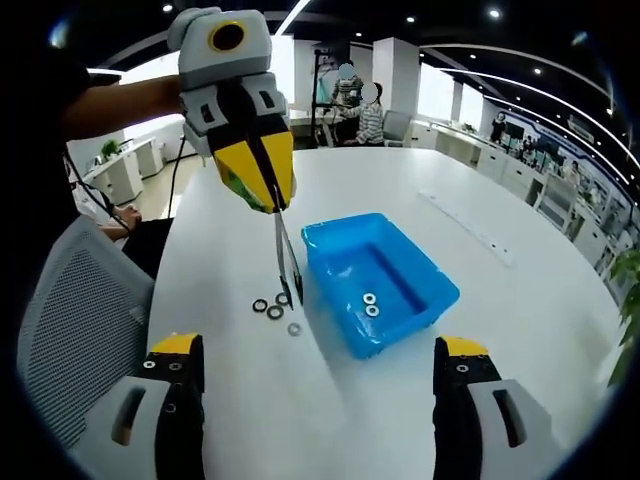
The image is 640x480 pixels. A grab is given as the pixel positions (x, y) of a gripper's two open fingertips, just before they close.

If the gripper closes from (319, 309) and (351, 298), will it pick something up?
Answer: Yes

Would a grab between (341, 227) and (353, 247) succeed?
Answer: Yes

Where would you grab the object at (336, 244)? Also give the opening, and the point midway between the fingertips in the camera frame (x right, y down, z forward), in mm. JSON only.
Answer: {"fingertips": [[309, 299], [345, 282]], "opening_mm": 46, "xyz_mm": [7, 49, 222]}

